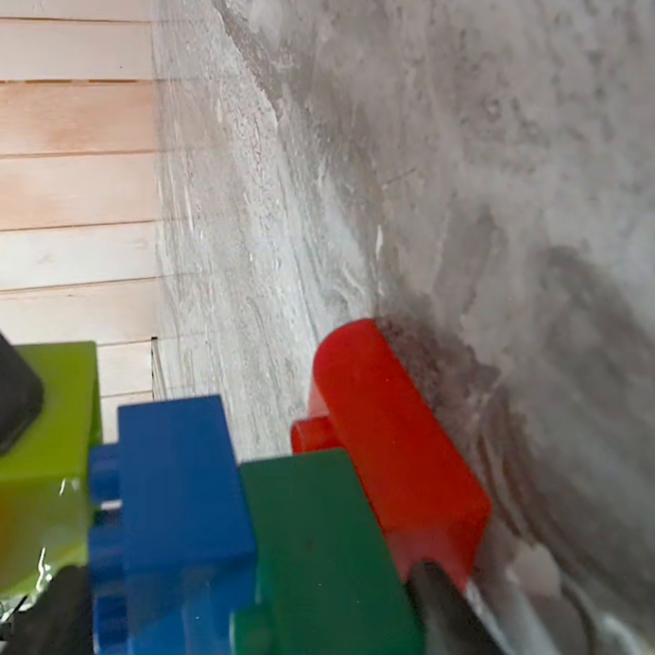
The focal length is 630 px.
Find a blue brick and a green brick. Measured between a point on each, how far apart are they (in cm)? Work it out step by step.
Blue brick: pixel (173, 548), depth ≈ 8.8 cm
Green brick: pixel (331, 635), depth ≈ 8.2 cm
Offset in the image plane ≈ 2.3 cm
Depth offset = 8.8 - 8.2 = 0.6 cm
Straight-line distance = √(offset in the image plane² + depth offset²) = √(2.3² + 0.6²) = 2.4 cm
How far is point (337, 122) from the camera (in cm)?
15.1
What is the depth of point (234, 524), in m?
0.091
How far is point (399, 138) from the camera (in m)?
0.121
